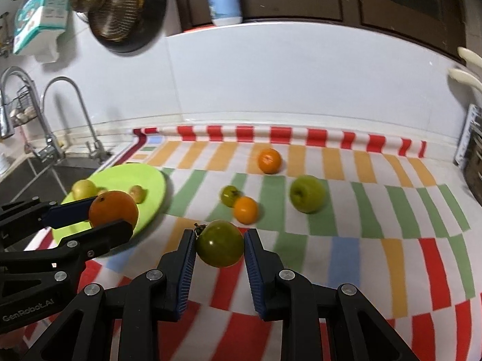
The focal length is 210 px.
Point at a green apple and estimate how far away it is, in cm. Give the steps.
Pixel: (306, 194)
Edges: (304, 213), (311, 175)
Size in the image = √((311 - 304)² + (213 - 175)²) = 39 px
Actual size ≈ 4.9 cm
Distance = focal length × actual size / size in the image = 210 × 4.9 / 39 = 26.4 cm
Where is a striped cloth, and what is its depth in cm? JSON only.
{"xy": [320, 216], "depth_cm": 25.6}
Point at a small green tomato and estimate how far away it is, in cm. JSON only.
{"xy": [229, 195], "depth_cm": 28.5}
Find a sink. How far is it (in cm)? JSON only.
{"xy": [45, 179], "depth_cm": 51.4}
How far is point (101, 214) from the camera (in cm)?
13.8
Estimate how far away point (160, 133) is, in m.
0.49
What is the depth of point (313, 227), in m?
0.25
